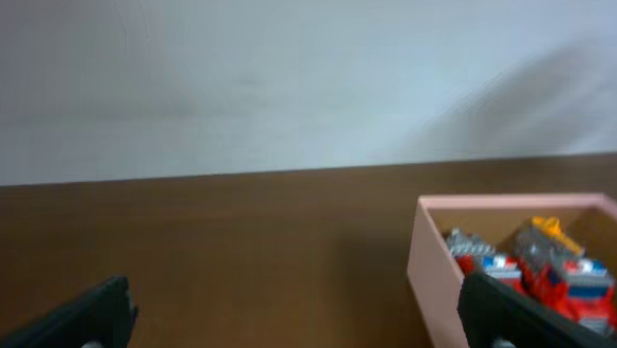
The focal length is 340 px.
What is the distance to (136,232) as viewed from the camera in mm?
480

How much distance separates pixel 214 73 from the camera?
55.6 centimetres

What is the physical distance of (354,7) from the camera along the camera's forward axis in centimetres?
53.4

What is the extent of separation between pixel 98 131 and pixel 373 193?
1.571 ft

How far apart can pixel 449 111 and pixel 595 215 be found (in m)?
0.311

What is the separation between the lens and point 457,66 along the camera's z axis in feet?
1.925

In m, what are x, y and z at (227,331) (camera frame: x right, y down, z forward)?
(-0.079, 0.154, 0.334)

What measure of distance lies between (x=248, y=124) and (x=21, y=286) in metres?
0.379

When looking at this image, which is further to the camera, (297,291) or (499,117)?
(499,117)

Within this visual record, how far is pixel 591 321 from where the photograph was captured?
11.68 inches

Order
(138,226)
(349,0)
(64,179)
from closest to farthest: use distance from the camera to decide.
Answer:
(138,226) < (349,0) < (64,179)

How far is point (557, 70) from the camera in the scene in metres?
0.606

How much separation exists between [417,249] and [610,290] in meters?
0.160

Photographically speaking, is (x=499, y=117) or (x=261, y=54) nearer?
(x=261, y=54)

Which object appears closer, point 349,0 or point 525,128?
point 349,0

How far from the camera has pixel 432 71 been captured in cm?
58.7

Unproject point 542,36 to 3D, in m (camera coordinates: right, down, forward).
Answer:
(0.394, -0.232, 0.579)

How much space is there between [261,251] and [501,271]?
0.268 meters

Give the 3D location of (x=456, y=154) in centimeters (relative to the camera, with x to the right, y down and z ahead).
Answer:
(28.3, -3.6, 66.0)

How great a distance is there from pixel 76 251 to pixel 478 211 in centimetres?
49.4

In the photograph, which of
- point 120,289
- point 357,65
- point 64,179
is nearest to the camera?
point 120,289

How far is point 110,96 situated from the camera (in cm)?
55.5

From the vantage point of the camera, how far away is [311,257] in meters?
0.429
